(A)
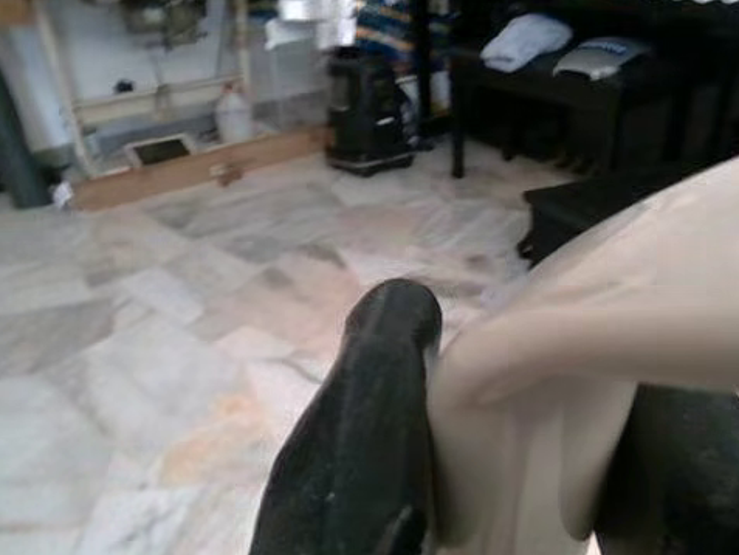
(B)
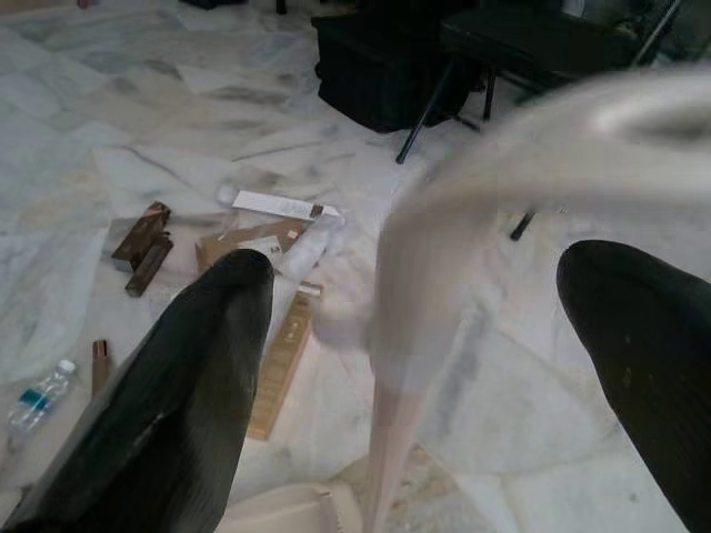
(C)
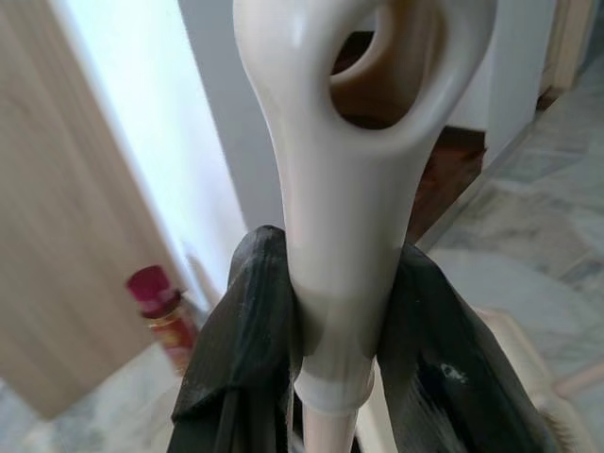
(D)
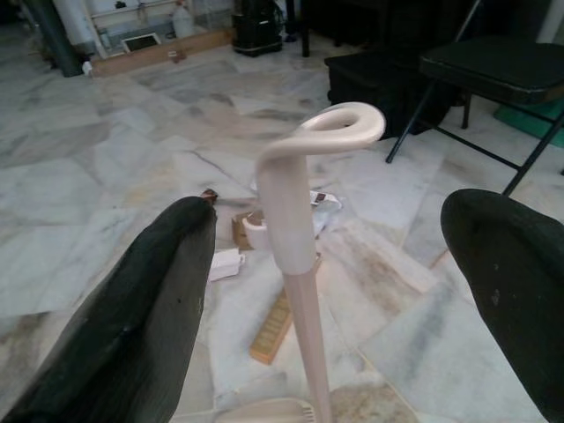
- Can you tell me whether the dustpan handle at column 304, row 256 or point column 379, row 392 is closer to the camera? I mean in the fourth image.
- It's the dustpan handle at column 304, row 256.
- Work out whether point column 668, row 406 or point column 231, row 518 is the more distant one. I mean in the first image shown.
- The farther one is point column 231, row 518.
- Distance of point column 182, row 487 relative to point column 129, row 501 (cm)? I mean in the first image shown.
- I'd say 8.6 cm.
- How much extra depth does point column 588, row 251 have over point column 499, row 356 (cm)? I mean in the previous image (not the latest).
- 107.7 cm.
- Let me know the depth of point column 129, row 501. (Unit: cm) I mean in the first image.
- Maybe 105.7 cm.
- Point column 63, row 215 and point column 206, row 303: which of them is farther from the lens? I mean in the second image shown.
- Point column 63, row 215.
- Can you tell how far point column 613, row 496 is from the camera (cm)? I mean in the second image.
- 72.4 cm, roughly.
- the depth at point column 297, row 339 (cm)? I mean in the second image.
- Estimated at 83.6 cm.
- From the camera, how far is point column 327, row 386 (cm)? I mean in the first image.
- 6.8 cm from the camera.
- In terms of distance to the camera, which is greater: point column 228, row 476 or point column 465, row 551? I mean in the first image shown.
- That's point column 228, row 476.
